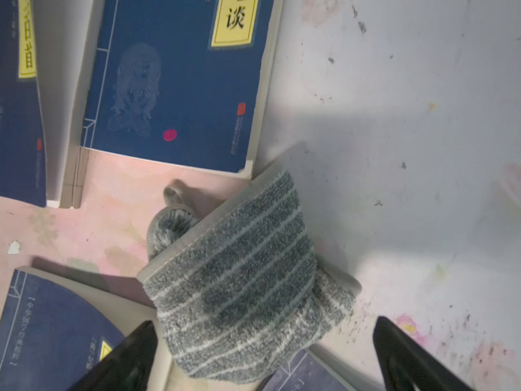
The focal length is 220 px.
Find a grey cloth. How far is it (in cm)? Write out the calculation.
Position in the image: (234, 270)
Opposite edges: (162, 326), (308, 235)
Apparent span = sqrt((308 - 162)**2 + (326 - 235)**2) = 172 px
Actual span ~ 9.7 cm
Depth = focal length * actual span / apparent span = 220 * 9.7 / 172 = 12.4 cm
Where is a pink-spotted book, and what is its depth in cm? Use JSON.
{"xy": [180, 85], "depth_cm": 15.7}
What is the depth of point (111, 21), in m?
0.16
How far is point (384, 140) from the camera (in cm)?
16.3
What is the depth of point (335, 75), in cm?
16.6
